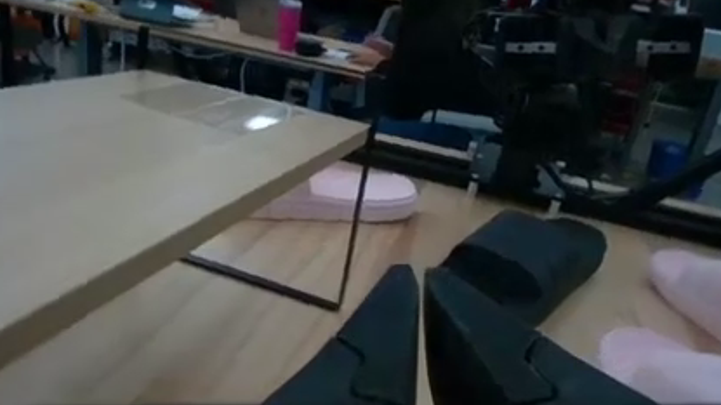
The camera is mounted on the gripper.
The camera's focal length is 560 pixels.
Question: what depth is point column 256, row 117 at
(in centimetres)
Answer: 37.7cm.

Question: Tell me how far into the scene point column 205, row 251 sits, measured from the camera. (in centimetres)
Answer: I'd say 50.0cm.

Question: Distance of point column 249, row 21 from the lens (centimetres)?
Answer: Roughly 243.3cm from the viewpoint.

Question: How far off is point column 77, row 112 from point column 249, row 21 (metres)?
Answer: Somewhere around 2.246m.

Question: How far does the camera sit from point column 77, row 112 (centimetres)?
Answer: I'd estimate 33.1cm.

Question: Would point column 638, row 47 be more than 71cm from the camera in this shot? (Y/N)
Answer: N.

